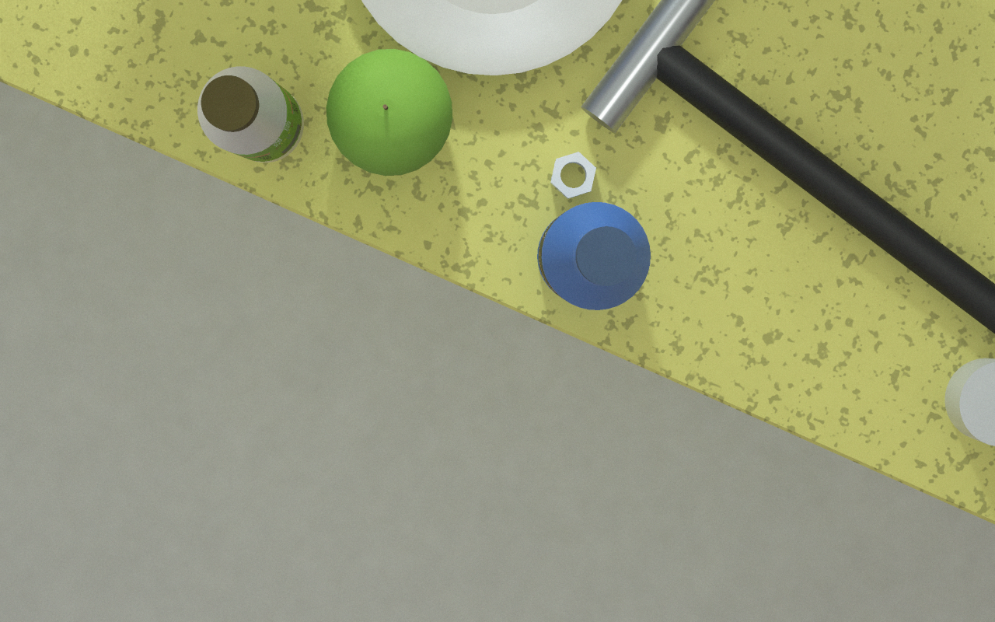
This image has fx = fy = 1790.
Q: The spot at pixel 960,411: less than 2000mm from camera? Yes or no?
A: yes
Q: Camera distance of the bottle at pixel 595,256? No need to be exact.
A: 900mm
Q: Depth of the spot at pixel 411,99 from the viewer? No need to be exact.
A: 1060mm
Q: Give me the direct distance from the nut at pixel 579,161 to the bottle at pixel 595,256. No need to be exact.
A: 225mm
